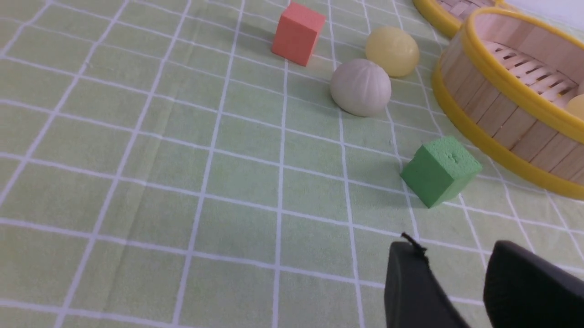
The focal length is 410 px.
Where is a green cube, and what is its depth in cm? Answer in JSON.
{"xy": [443, 167], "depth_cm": 27.9}
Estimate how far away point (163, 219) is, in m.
0.226
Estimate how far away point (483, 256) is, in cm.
28.1
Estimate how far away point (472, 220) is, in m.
0.302
